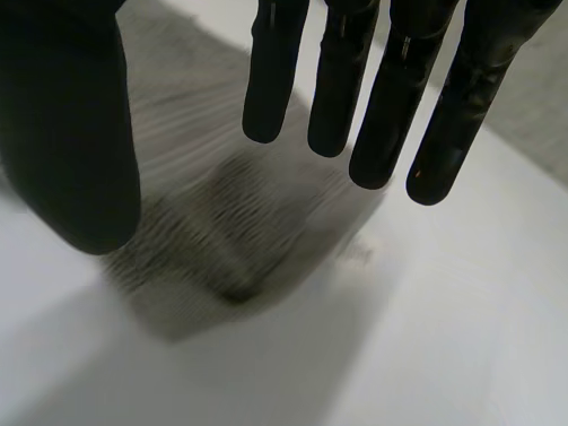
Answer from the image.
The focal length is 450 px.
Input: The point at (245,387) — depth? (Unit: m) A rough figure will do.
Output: 0.15
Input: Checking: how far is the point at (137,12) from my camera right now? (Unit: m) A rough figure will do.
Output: 0.32
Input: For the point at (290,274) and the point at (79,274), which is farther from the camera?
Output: point at (290,274)
